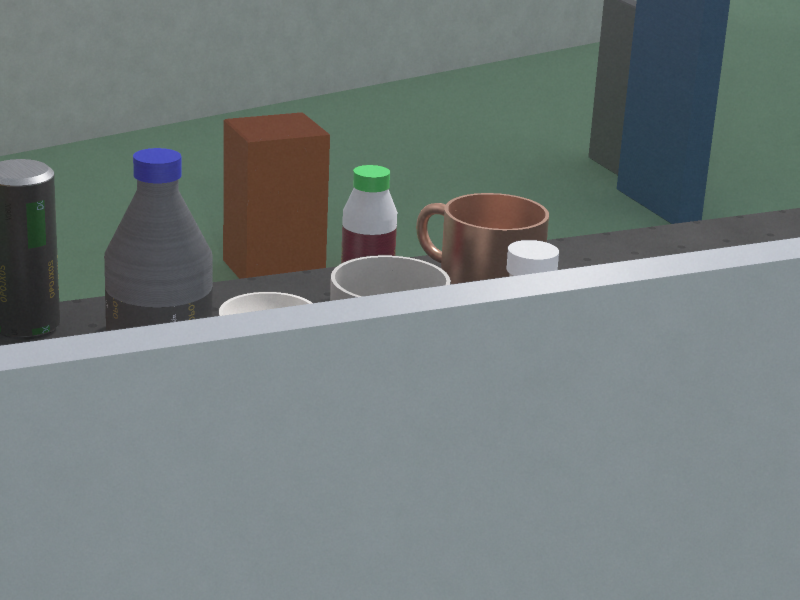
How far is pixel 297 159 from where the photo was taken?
12.070 feet

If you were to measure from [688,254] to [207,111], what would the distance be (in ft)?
14.16

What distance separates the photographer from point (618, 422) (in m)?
0.69

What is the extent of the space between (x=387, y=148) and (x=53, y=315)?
347.9cm

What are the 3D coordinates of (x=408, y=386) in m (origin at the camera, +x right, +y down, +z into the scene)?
(0.003, 0.034, 0.640)

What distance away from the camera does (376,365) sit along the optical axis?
63.0 centimetres

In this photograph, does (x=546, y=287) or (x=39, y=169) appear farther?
(x=39, y=169)

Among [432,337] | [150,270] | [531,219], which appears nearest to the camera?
[432,337]

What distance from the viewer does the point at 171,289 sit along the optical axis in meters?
1.03

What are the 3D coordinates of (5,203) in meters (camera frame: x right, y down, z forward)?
(-0.298, -0.073, 1.233)

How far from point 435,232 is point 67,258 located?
920mm

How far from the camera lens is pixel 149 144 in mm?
4660

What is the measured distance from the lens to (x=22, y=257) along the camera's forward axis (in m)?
1.25

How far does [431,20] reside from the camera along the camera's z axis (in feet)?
17.68

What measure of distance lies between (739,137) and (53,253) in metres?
3.96

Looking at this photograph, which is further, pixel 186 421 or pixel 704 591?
pixel 704 591

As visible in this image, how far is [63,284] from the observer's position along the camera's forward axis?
3725 mm
